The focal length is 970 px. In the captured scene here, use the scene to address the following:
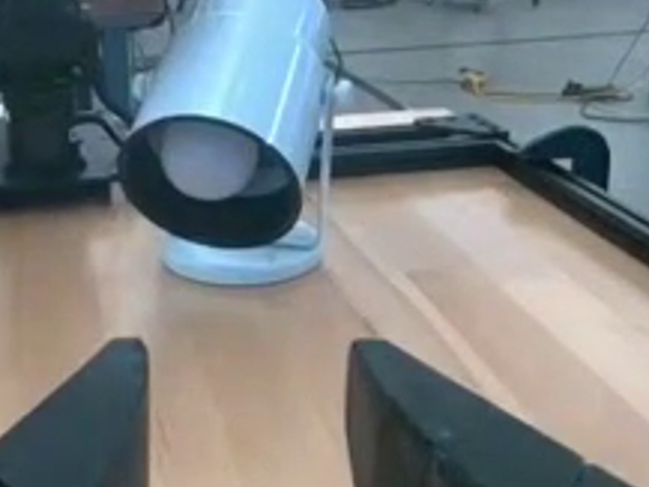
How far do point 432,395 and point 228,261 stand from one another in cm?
49.9

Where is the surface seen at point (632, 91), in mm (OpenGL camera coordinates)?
(1176, 596, -4019)

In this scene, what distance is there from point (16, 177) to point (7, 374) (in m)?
0.259

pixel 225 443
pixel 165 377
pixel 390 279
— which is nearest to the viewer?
pixel 225 443

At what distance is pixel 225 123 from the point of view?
0.519 meters

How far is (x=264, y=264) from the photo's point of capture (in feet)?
1.928

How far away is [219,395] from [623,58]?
13.076 ft

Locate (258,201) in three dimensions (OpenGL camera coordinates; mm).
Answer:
(-39, 24, -562)

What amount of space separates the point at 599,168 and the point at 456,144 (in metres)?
0.112

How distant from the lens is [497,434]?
3.23 inches

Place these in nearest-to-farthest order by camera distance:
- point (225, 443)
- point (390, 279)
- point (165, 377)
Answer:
point (225, 443) < point (165, 377) < point (390, 279)

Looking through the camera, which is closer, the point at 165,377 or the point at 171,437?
the point at 171,437

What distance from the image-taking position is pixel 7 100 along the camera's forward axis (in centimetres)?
69.6

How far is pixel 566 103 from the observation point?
12.969 feet

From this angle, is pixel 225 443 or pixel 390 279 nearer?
pixel 225 443

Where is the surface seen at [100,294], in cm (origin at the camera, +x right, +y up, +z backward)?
(-13.6, -3.1, -57.7)

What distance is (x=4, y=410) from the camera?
0.448 meters

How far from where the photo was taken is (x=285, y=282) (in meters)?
0.598

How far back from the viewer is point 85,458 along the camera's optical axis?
0.073 metres

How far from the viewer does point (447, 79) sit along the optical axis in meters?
3.807

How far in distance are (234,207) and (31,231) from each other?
18.8cm
